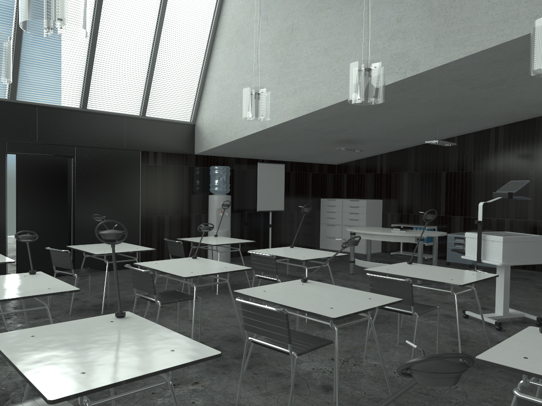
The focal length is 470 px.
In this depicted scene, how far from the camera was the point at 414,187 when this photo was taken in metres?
9.77

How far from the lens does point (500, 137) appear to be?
8.50m

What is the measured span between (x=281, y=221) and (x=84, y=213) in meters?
4.24

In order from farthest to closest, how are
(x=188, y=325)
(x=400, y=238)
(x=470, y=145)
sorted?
(x=470, y=145)
(x=400, y=238)
(x=188, y=325)

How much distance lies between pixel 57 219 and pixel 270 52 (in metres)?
4.07

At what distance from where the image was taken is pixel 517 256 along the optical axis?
4588 mm

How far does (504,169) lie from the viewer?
8.46m

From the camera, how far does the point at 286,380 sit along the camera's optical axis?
3360 millimetres

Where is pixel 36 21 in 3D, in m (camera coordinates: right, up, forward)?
(-1.40, 1.08, 2.79)

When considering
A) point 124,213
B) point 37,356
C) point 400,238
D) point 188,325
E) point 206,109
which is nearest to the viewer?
point 37,356

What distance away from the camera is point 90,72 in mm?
7080

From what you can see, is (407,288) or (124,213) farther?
(124,213)

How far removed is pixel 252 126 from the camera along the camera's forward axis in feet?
24.3

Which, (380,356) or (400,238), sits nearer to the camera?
(380,356)

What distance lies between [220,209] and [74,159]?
2.60 meters

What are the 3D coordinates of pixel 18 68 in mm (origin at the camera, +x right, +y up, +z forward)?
(-3472, 1854, 6462)

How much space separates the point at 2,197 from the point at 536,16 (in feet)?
22.2

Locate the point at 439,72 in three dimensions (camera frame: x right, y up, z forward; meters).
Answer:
(1.91, 1.48, 5.31)

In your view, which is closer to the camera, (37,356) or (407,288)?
(37,356)

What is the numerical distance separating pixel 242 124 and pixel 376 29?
106 inches

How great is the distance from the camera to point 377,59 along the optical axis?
5709 millimetres

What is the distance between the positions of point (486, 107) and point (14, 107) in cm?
687

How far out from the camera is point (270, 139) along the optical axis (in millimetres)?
7951
